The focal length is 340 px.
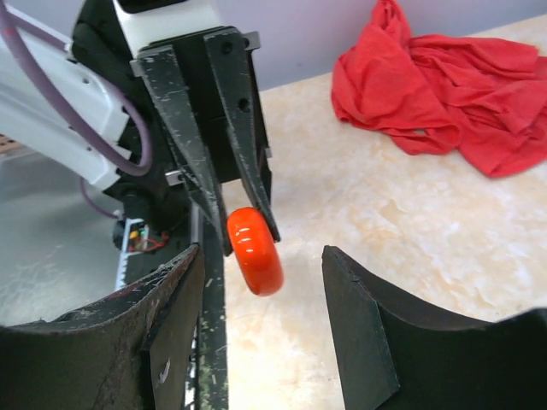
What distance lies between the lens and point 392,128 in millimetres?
516

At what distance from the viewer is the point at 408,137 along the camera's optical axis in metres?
0.50

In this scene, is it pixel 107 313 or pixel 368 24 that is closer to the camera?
pixel 107 313

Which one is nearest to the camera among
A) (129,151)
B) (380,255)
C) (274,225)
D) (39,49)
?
(274,225)

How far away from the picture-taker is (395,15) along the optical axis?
53.6 centimetres

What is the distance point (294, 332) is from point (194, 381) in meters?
0.13

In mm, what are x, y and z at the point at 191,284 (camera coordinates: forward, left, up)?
(123, 30, -28)

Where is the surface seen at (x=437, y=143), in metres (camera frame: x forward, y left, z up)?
(0.482, -0.237, 0.093)

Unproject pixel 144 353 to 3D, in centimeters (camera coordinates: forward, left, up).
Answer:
(7.7, 3.0, -3.4)

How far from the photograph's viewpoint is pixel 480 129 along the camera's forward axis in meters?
0.47

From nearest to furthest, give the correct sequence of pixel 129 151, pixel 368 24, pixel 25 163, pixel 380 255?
pixel 129 151 < pixel 380 255 < pixel 368 24 < pixel 25 163

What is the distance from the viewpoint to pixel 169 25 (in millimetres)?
195

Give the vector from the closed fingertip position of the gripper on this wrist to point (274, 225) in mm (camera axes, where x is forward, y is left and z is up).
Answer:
(41, -4, 10)

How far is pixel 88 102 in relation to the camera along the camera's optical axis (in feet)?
0.98

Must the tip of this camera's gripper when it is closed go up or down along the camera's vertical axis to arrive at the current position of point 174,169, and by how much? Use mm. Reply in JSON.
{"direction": "up", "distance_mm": 48}

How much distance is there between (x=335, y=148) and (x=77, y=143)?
36.2 cm

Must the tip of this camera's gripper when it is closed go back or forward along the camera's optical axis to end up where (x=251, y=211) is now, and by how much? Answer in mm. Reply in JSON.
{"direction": "forward", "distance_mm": 26}

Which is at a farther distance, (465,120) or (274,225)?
(465,120)

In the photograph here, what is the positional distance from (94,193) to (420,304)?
64.6 centimetres

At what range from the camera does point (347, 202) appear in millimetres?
481

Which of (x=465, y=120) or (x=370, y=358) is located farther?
(x=465, y=120)

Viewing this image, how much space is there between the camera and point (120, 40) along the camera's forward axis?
25.5 centimetres

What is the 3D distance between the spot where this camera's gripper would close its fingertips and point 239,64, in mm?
113

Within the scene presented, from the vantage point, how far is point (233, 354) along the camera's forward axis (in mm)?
408

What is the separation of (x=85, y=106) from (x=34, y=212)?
0.43m

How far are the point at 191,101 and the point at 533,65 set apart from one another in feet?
1.80

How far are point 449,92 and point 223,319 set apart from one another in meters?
0.46
